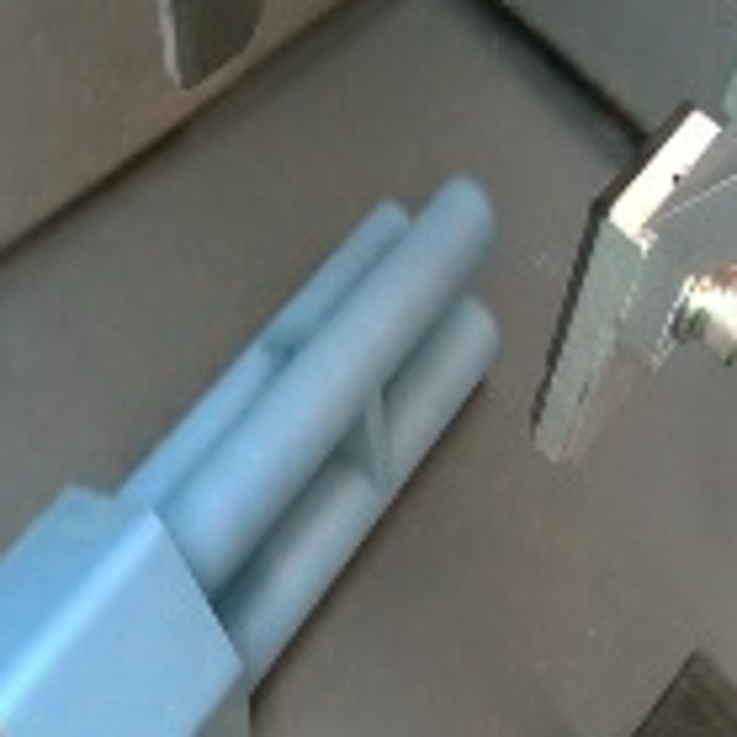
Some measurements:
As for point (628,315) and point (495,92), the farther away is point (495,92).
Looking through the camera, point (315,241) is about 27.7 cm away.
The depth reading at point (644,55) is 29.3 cm.
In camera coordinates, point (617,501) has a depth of 24.1 cm.
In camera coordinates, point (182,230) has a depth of 27.6 cm.
